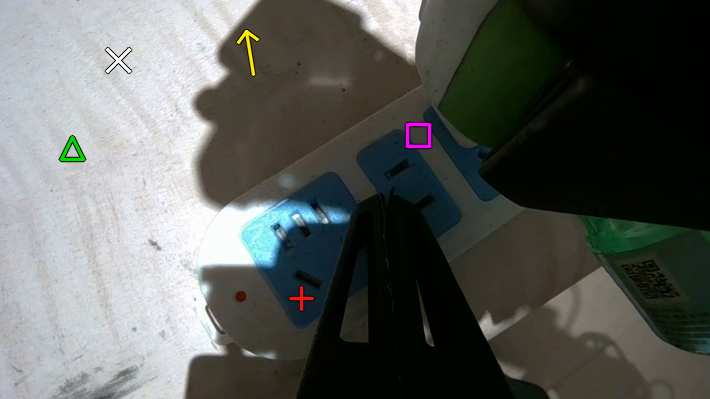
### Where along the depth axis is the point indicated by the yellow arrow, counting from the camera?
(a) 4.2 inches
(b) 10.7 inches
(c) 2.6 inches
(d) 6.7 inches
(d)

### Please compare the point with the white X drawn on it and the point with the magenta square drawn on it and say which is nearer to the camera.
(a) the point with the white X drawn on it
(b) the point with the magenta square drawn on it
(b)

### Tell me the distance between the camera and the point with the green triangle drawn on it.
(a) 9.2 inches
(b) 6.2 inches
(b)

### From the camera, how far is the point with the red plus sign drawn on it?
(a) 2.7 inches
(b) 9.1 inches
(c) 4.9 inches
(c)

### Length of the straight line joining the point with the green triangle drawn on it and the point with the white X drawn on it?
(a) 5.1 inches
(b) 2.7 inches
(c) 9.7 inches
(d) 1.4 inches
(d)

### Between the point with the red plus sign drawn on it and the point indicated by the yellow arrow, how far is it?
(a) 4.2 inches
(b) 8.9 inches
(a)

